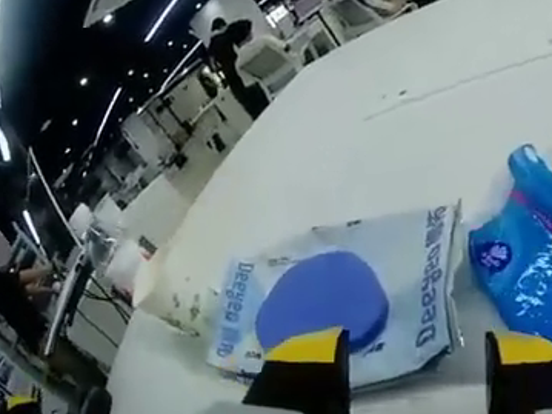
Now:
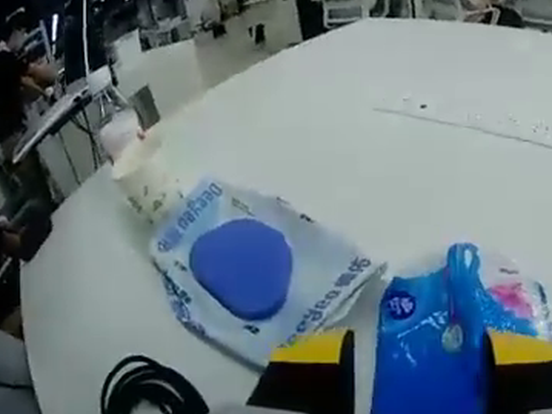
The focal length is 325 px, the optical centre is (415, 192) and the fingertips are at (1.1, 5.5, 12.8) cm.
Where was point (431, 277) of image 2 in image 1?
[505, 210]
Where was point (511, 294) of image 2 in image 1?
out of view
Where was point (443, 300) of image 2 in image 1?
[534, 221]
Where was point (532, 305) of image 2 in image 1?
out of view
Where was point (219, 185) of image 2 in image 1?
[247, 261]
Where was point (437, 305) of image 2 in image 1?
[532, 230]
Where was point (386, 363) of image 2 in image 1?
[519, 324]
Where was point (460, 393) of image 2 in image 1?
out of view
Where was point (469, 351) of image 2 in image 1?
out of view
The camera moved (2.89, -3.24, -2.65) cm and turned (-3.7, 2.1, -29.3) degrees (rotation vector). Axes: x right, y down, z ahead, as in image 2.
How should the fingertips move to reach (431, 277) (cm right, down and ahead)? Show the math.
In image 1: (505, 210)
Lens distortion: small
Corrected for the turn = (505, 210) rotated by (3.7, -2.1, 29.3) degrees = (478, 228)
Shift in y = 228 - 277 = -49 px
Pixels from centre = 228 - 192 = 36 px
Depth = (focal length * move down - pixels from centre * move ahead) / shift = (325 * (-3.24) - 36 * (-2.65)) / (-49) = (-1053 - (-95.4)) / (-49) = -957.6 / (-49) = 19.5 cm
Right of the camera = (x - centre x) * depth / focal length = (431 - 415) * 19.5 / 325 = 1.0 cm
Down from the camera = (y - centre y) * depth / focal length = (277 - 192) * 19.5 / 325 = 5.1 cm
From the fingertips = (right, down, depth) - fingertips = (1.0, 5.1, 19.5) - (1.1, 5.5, 12.8) = (-0.1, -0.4, 6.7) cm
Between the fingers? no
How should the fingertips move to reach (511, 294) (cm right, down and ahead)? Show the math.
In image 1: out of view, so can't triangulate
Estimated depth ≈ 18.8 cm
Right of the camera ≈ 5.9 cm
Down from the camera ≈ 6.3 cm
From the fingertips = (right, down, depth) - fingertips = (5.9, 6.3, 18.8) - (1.1, 5.5, 12.8) = (4.8, 0.8, 6.0) cm
Between the fingers? no
